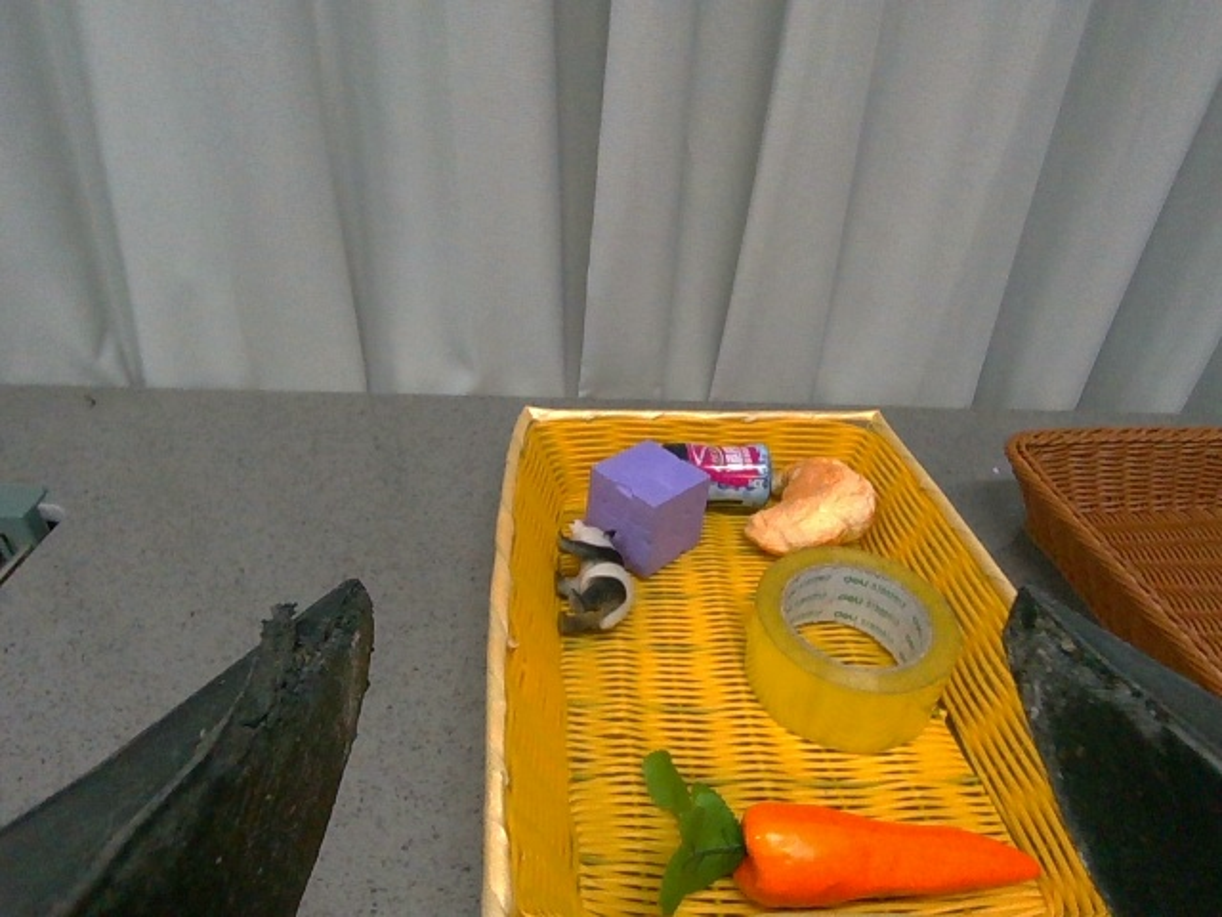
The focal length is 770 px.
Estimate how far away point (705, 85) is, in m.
0.58
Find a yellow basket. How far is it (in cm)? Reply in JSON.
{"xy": [501, 669], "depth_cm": 35.1}
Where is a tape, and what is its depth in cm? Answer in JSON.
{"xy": [841, 702], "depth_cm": 38.3}
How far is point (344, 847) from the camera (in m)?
0.35
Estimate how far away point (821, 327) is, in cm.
69.9
